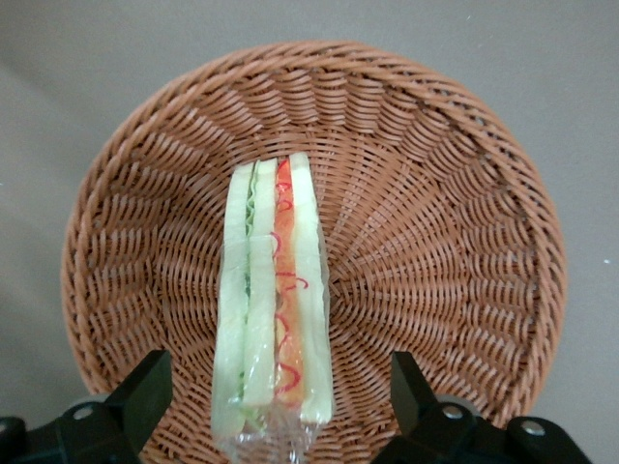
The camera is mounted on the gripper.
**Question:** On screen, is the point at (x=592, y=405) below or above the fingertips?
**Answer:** below

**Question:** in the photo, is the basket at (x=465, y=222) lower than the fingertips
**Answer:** no

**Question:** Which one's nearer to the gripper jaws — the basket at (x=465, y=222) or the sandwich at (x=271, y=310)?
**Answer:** sandwich

